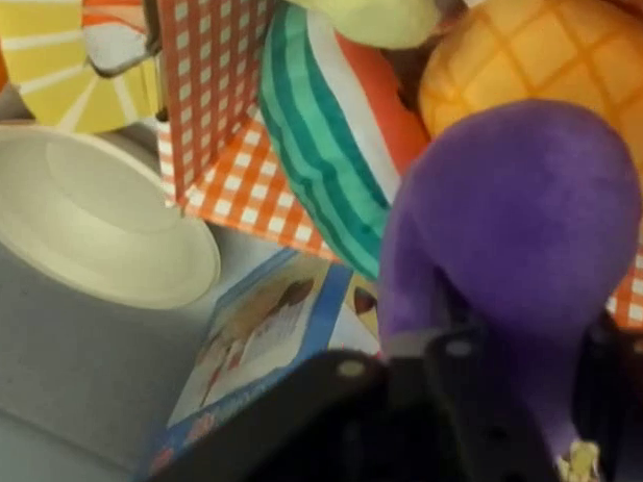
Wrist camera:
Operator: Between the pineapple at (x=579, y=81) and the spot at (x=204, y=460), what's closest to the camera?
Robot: the spot at (x=204, y=460)
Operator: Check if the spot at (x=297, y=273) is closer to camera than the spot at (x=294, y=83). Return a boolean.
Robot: false
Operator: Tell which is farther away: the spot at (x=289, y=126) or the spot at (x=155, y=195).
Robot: the spot at (x=155, y=195)
